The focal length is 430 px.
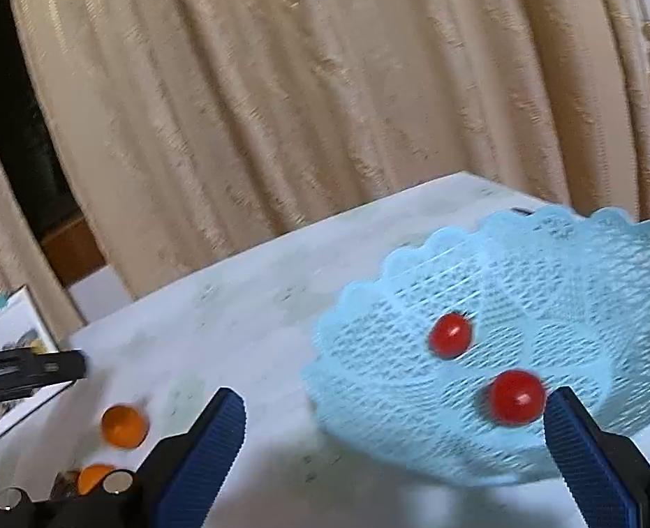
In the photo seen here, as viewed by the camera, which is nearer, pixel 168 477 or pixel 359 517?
pixel 168 477

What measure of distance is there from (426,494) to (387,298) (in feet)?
0.438

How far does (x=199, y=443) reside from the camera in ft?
0.293

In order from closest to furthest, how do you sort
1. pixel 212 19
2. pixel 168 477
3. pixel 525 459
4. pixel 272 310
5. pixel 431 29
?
1. pixel 168 477
2. pixel 525 459
3. pixel 272 310
4. pixel 212 19
5. pixel 431 29

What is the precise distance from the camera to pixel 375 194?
74.4 centimetres

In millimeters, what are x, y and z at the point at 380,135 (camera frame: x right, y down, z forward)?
(96, -234, 752)

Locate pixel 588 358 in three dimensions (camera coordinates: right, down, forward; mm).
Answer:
(146, 53, 202)

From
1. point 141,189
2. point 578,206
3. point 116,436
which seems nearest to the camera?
point 116,436

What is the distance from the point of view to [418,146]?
82.1 centimetres

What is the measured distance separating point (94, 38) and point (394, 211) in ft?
2.038

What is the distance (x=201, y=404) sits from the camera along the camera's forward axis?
1.070ft

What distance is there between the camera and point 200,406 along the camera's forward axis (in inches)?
12.72

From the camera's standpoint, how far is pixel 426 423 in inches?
8.33

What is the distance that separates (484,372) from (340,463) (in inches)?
3.84

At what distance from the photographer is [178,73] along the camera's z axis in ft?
2.308

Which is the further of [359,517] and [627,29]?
[627,29]

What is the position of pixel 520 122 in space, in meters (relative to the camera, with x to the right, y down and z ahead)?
(0.381, -0.289, 0.760)

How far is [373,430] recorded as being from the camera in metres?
0.187

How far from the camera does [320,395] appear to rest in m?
0.193

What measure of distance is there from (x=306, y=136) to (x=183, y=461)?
763 millimetres

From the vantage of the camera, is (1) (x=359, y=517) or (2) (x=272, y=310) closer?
(1) (x=359, y=517)

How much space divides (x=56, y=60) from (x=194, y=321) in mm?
569

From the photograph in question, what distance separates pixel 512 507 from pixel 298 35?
0.730 m
